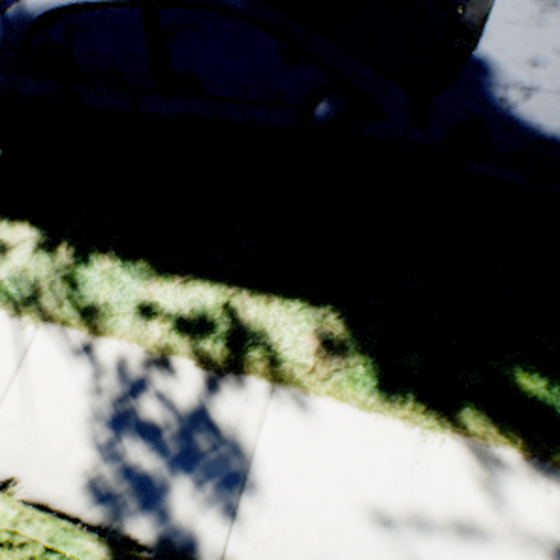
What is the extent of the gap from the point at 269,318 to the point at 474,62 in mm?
1818

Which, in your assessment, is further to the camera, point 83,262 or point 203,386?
point 83,262

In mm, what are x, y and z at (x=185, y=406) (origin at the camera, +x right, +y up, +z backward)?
(-620, -808, -3732)

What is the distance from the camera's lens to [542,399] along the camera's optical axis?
358 centimetres

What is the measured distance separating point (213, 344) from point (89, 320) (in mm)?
935

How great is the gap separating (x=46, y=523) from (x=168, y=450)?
0.88 metres

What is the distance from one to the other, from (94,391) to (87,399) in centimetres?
7

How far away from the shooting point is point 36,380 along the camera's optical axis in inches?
154

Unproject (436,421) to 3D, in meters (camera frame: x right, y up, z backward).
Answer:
(0.83, -0.80, -3.56)

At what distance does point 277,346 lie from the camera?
12.7 ft

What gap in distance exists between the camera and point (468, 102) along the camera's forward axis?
3.37 metres

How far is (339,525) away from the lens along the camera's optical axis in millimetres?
3342

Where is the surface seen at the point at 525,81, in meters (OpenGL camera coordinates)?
(1.19, 1.00, -3.42)

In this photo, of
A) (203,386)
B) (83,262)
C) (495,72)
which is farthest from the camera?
(83,262)

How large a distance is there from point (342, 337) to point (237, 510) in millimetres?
1220

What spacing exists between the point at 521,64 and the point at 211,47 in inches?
63.6

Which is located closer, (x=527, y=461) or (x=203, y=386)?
(x=527, y=461)

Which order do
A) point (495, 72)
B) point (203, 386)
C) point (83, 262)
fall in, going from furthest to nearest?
point (83, 262)
point (203, 386)
point (495, 72)

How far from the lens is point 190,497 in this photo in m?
3.46

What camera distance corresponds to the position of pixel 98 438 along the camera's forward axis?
368cm

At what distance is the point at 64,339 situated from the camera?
4044 millimetres

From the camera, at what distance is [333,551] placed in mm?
3279
